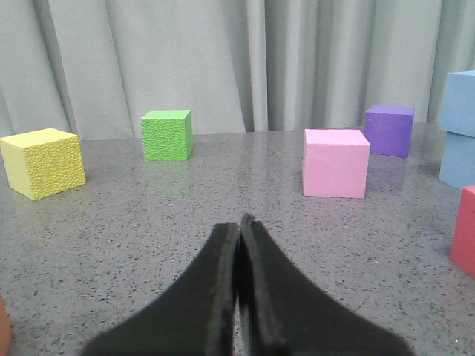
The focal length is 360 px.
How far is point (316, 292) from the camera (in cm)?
7.6
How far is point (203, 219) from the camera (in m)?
0.346
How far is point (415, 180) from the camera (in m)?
0.427
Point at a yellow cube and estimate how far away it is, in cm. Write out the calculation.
Location: (44, 163)
Edges: (6, 171), (81, 156)
Span in the image = √((81 − 6)² + (171 − 156)²) = 76 px
Physical span ≈ 8.4 cm
Depth = focal length × physical span / span in the image = 360 × 8.4 / 76 = 39.8 cm
